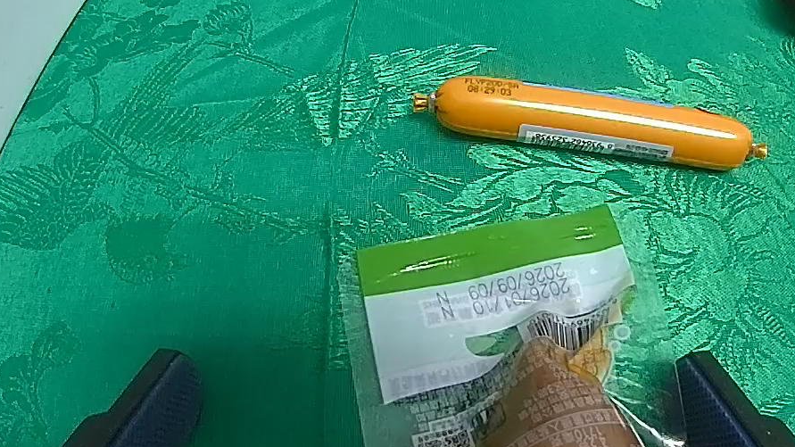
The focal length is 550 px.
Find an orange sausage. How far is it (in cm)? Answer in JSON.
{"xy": [589, 127], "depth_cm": 13.9}
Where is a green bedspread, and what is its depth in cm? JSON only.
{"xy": [245, 15], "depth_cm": 18.9}
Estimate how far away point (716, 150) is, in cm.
13.7
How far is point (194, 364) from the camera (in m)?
0.11
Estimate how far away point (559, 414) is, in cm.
8.9
